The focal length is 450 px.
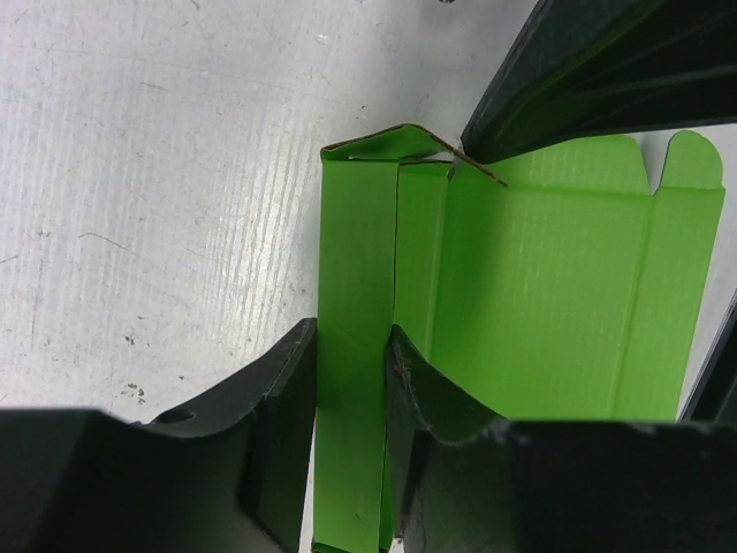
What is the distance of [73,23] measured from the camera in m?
0.176

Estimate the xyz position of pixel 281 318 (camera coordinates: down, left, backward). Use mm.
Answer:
(17, 38, -206)

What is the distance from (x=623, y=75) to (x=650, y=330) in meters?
0.139

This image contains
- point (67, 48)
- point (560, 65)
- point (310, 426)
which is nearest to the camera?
point (560, 65)

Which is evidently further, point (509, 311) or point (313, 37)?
point (509, 311)

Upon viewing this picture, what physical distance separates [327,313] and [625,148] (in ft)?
0.463

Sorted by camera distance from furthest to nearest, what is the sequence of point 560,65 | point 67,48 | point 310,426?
1. point 67,48
2. point 310,426
3. point 560,65

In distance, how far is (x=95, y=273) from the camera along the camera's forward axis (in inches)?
7.77

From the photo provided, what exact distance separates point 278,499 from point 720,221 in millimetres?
227

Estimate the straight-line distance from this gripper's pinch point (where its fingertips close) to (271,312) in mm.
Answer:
68

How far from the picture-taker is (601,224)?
0.621ft

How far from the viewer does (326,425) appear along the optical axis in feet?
0.449

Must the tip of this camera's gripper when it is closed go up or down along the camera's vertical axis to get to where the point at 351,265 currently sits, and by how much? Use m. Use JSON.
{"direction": "up", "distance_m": 0.022}

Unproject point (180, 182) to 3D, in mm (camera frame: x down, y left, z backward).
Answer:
(-42, 79, -191)

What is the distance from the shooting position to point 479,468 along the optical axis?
35mm

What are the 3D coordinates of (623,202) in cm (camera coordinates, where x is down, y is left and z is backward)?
(-3.3, -10.7, -18.6)

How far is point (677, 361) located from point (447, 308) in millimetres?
105

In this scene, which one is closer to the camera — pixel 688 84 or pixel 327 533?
pixel 688 84

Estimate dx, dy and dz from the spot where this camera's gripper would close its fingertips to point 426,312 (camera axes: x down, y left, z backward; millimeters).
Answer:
(-3, -32, -55)

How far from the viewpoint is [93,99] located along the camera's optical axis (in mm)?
182

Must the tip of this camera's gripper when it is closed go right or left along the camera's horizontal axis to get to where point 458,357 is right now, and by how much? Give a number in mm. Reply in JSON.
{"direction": "right", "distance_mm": 48}

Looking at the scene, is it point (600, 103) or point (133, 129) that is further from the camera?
point (133, 129)

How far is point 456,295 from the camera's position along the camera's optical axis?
0.668 ft

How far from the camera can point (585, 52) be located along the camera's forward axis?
7.9 centimetres

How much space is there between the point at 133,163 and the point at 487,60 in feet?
0.504

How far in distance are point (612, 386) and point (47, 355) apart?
25.7cm

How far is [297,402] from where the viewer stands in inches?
4.10
